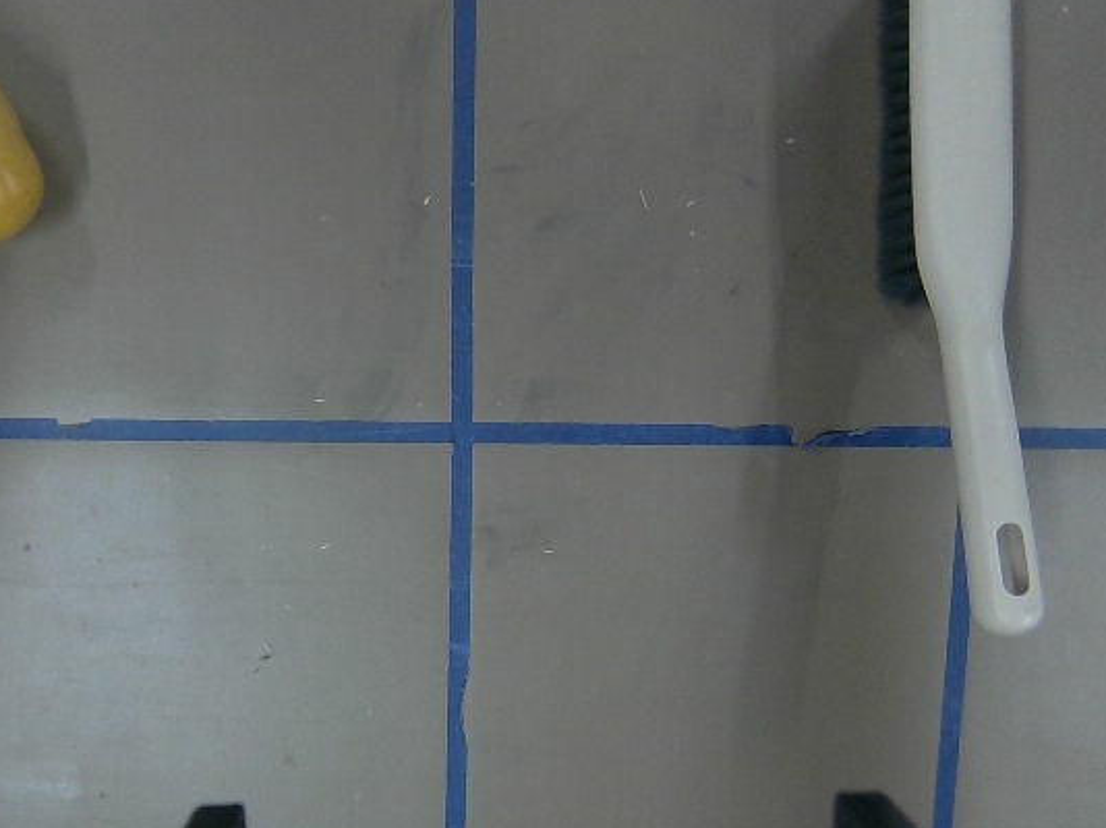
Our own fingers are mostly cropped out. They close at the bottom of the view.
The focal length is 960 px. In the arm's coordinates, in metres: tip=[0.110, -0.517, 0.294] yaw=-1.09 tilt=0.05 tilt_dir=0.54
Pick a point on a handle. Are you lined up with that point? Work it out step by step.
Handle: pixel (999, 539)
Where the gripper would land: (495, 564)
Gap right in the image ≈ 0.195 m
Gap up in the image ≈ 0.018 m
Image right, in the arm's axes = (cos(yaw), sin(yaw)) = (cos(-1.09), sin(-1.09)) = (0.462, -0.887)
Image up, in the arm's axes = (-sin(yaw), cos(yaw)) = (0.887, 0.462)
Move = gap right · image right + gap up · image up = 0.195 · (0.462, -0.887) + 0.018 · (0.887, 0.462) = (0.106, -0.165) m
New position = tip + move = (0.110, -0.517) + (0.106, -0.165) = (0.216, -0.682) m
Distance to move = √(0.106² + (-0.165)²) = 0.196 m
Lined up (within 0.02 m)? 0.196 ≥ 0.02, so no
